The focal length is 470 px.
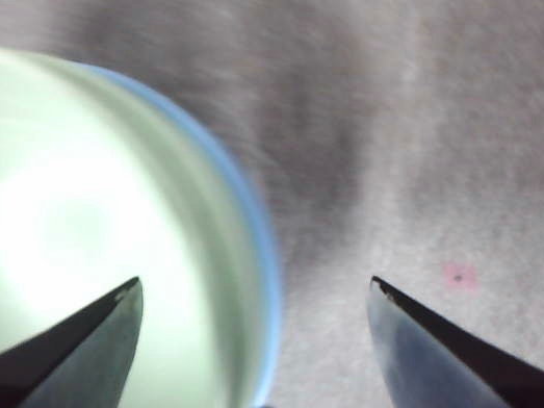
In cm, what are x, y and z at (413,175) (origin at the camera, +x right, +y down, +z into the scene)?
(4.8, -1.0, 16.2)

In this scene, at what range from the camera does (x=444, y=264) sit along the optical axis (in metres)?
0.16

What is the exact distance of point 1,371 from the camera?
79 mm

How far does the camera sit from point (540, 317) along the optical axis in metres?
0.16

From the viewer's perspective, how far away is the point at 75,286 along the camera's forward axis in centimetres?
18.9

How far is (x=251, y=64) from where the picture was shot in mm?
170

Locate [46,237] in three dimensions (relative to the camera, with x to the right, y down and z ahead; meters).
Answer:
(-0.090, 0.014, 0.186)

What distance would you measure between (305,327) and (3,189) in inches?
5.00

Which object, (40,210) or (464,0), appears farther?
(40,210)

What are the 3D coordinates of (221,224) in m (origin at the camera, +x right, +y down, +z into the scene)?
(-0.013, 0.005, 0.123)

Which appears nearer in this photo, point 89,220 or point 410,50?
point 410,50

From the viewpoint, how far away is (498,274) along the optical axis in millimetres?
160

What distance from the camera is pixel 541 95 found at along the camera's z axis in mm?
148

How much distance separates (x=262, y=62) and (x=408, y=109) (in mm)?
54

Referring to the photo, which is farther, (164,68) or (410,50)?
(164,68)

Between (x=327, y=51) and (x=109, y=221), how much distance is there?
10.5 centimetres

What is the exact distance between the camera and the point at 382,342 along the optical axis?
121mm

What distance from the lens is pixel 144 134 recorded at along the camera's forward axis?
0.352 ft

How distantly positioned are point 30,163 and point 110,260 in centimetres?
4.8

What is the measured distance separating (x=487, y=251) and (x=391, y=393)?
6.7cm
